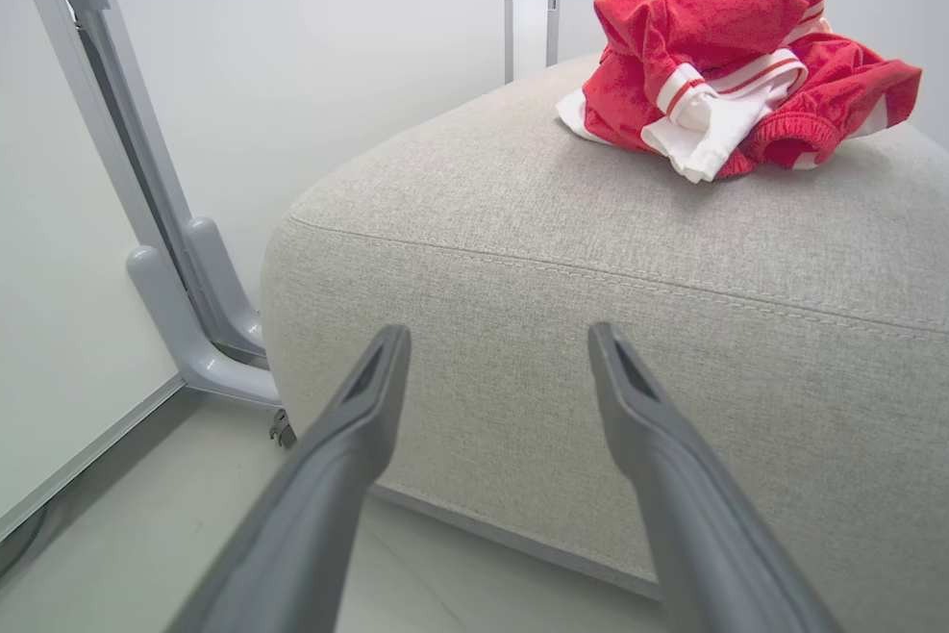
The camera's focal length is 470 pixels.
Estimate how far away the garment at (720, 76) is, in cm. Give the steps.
True size ≈ 19.8 cm
Endpoints: (591, 76), (918, 76)
Apparent size = 918 - 591 = 327 px
Depth = focal length · true size / apparent size = 470 · 19.8 / 327 = 28.5 cm
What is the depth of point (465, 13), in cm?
111.3
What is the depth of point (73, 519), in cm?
50.1
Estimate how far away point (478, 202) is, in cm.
30.7
